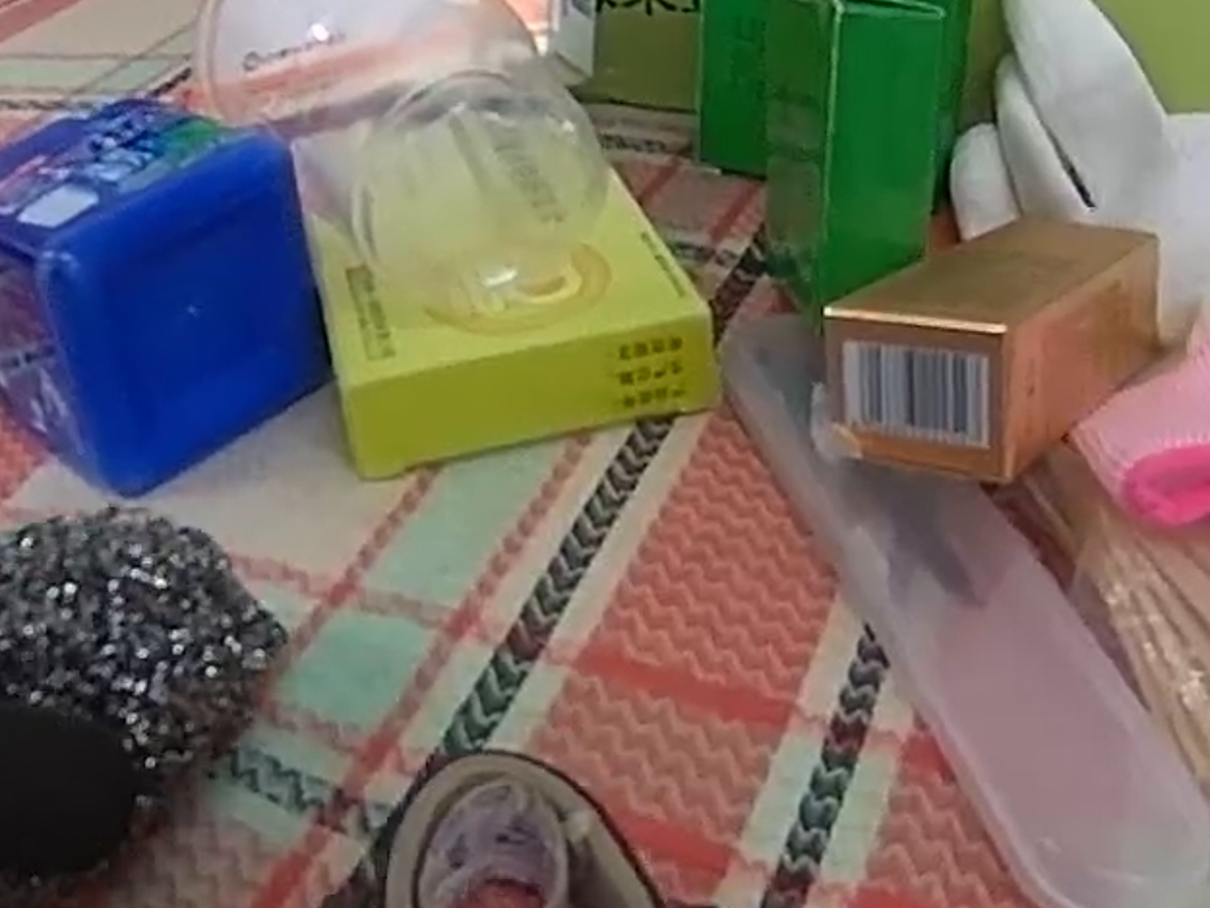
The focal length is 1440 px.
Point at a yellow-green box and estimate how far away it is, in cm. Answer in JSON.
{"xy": [624, 347], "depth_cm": 24.8}
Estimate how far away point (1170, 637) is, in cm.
19.4
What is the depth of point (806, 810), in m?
0.189
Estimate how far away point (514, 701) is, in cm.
20.8
